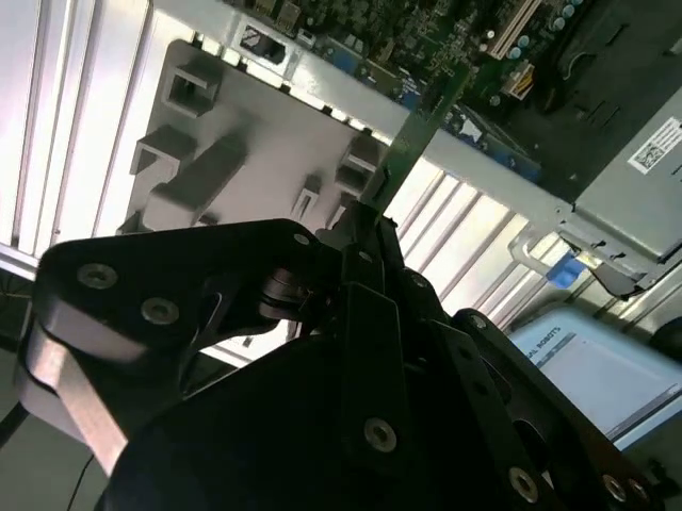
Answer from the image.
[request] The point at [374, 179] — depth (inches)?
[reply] 6.6 inches.
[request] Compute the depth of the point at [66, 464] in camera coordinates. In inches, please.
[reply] 62.9 inches.
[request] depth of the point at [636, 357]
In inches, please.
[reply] 17.5 inches.
